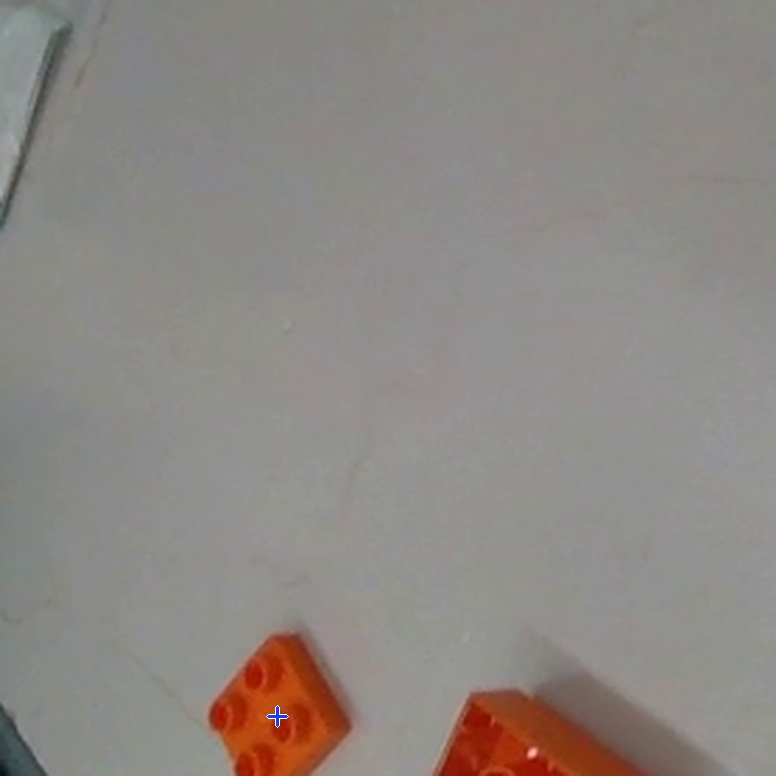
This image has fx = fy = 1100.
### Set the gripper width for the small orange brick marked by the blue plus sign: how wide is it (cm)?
3.3 centimeters

